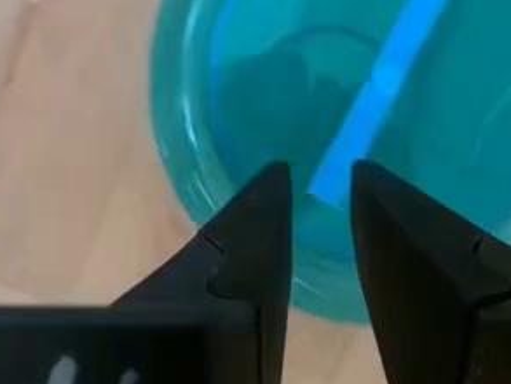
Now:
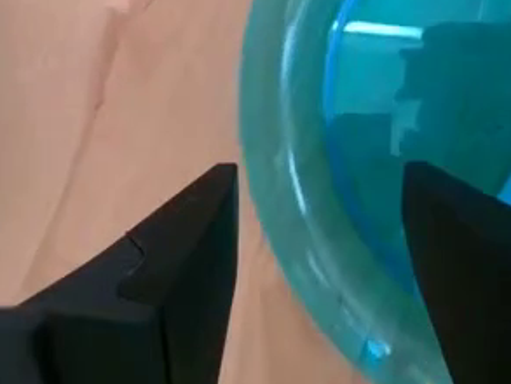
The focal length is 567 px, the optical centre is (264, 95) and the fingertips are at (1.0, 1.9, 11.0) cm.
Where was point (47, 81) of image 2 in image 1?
out of view
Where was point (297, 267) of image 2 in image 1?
[185, 188]
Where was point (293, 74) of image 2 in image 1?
[185, 56]
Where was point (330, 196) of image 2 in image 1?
[211, 147]
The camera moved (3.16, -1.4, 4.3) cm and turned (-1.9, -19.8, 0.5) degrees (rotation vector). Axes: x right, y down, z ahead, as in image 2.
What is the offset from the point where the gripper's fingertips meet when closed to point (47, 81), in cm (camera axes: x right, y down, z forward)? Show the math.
Match in image 1: out of view, so can't triangulate
Estimated depth ~ 17.0 cm
Right of the camera = (x - centre x) * depth / focal length = (47 - 264) * 17.0 / 567 = -6.5 cm
Down from the camera = (y - centre y) * depth / focal length = (81 - 95) * 17.0 / 567 = -0.4 cm
From the fingertips = (right, down, depth) - fingertips = (-6.5, -0.4, 17.0) - (1.0, 1.9, 11.0) = (-7.5, -2.3, 6.0) cm
Would closing now pinch that exact spot? no
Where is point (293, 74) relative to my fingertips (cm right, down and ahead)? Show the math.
Match in image 1: (185, 56)
Lens distortion: small
Corrected for the turn = (185, 56) rotated by (1.9, 19.8, -0.5) degrees = (383, 36)
Shift in x = 383 - 293 = 90 px
Pixels from centre = 383 - 264 = 119 px
Depth = (focal length * move right - pixels from centre * move ahead) / shift = (567 * 3.16 - 119 * 4.3) / 90 = (1791.72 - 511.7) / 90 = 1280.02 / 90 = 14.2 cm
Right of the camera = (x - centre x) * depth / focal length = (293 - 264) * 14.2 / 567 = 0.7 cm
Down from the camera = (y - centre y) * depth / focal length = (74 - 95) * 14.2 / 567 = -0.5 cm
From the fingertips = (right, down, depth) - fingertips = (0.7, -0.5, 14.2) - (1.0, 1.9, 11.0) = (-0.3, -2.4, 3.2) cm
Would closing now pinch that exact spot? no
